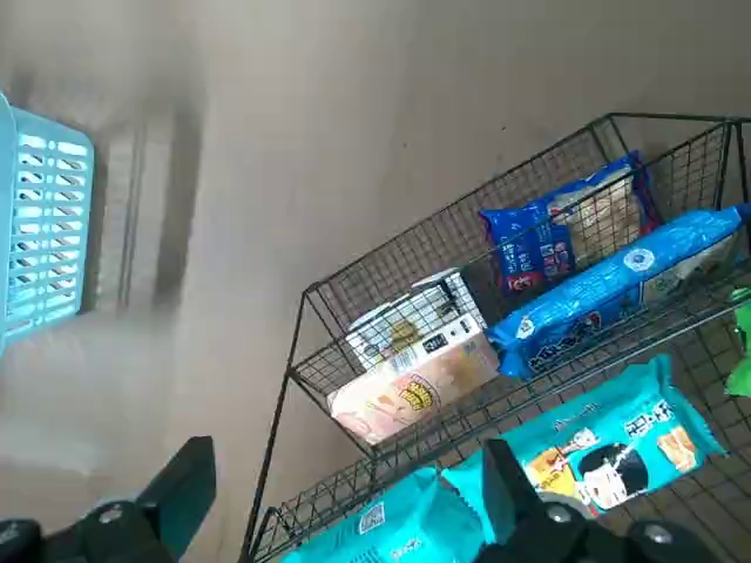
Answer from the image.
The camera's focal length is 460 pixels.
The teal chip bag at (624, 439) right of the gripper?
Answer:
Yes
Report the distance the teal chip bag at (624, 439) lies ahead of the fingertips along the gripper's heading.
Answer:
5.9 centimeters
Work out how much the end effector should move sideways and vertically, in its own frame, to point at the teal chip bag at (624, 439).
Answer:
Right: 12.7 centimeters, down: 2.7 centimeters
